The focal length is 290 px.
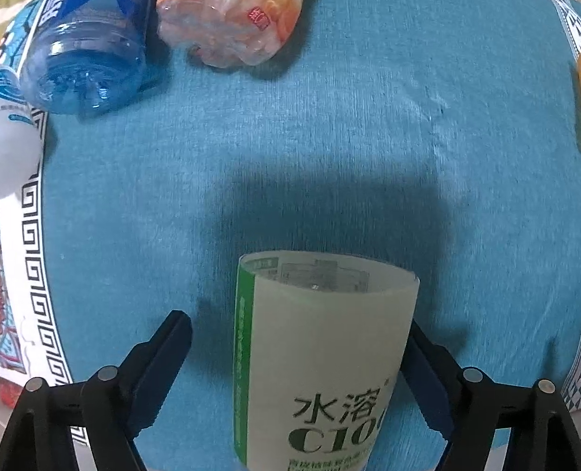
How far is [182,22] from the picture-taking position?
0.080 metres

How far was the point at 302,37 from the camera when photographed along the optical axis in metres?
0.118

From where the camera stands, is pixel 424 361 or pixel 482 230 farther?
pixel 482 230

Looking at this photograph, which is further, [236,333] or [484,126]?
[484,126]

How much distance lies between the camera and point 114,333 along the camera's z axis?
5.32 inches

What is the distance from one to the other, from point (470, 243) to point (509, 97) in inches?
3.63

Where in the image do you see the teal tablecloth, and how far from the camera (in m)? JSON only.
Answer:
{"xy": [341, 138], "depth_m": 0.123}

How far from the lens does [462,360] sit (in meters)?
0.130

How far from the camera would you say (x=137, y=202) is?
128 mm

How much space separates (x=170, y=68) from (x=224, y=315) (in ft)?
0.419

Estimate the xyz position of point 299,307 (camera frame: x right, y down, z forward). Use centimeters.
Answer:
(0.2, 1.7, 6.8)

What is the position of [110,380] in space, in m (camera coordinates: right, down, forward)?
(-0.053, 0.042, 0.065)

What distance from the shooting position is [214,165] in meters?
0.125

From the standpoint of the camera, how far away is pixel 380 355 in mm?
72

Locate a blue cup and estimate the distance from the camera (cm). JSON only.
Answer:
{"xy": [88, 46], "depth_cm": 7.3}

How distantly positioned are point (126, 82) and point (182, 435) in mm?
200

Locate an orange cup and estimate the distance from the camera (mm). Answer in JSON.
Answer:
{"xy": [238, 13], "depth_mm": 76}

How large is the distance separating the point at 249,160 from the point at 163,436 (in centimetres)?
17.7

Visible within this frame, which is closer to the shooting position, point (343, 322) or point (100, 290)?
point (343, 322)

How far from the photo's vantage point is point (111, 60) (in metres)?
0.086
